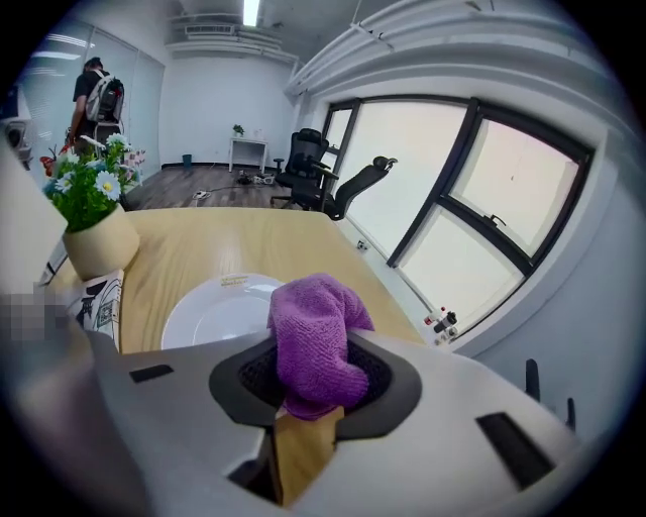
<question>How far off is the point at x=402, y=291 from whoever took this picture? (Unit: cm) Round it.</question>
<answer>125</answer>
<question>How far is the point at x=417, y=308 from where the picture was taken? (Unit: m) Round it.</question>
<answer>1.12</answer>
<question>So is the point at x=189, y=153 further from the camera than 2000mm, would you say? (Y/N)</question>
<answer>Y</answer>
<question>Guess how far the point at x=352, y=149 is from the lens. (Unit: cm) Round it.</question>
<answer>205</answer>
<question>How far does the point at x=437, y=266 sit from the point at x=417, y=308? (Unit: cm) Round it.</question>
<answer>40</answer>
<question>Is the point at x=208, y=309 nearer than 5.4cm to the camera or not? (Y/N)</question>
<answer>N</answer>
